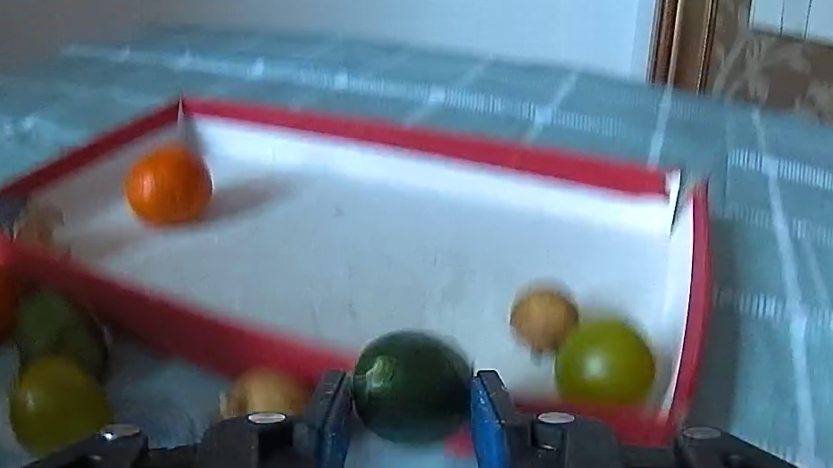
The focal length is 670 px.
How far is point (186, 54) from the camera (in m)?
0.650
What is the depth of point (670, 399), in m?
0.195
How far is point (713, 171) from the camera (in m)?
0.420
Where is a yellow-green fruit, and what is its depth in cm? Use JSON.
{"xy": [604, 363], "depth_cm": 20.1}
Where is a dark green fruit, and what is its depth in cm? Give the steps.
Pixel: (411, 388)
Opposite edges: (405, 444), (415, 332)
Apparent size = sqrt((415 - 405)^2 + (444 - 332)^2) = 112 px
Real size: about 2.4 cm
Depth = focal length * real size / apparent size = 670 * 2.4 / 112 = 14.4 cm
